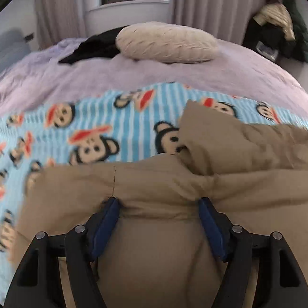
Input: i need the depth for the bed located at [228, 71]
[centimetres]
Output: The camera is 35.7 cm from the bed located at [228, 71].
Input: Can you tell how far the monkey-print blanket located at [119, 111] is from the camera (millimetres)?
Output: I'd estimate 223 mm.
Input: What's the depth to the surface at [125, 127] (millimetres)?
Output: Somewhere near 206 mm.
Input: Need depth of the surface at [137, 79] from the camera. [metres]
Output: That's 0.303 m.
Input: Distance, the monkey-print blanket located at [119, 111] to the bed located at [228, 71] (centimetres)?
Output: roughly 36.4 cm
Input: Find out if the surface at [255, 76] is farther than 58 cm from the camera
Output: Nope.
